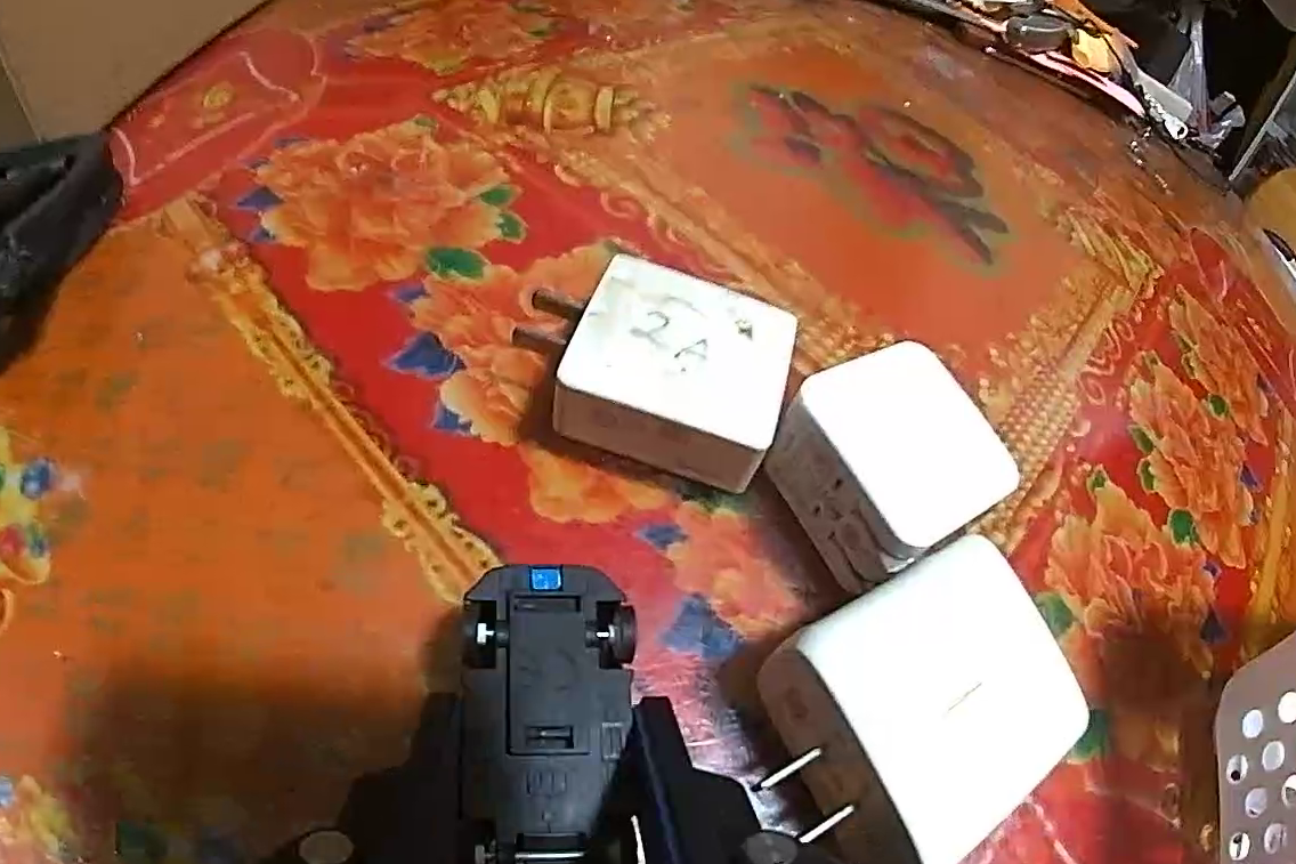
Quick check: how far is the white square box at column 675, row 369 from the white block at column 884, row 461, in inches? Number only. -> 2.0
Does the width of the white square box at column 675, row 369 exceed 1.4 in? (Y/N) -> Y
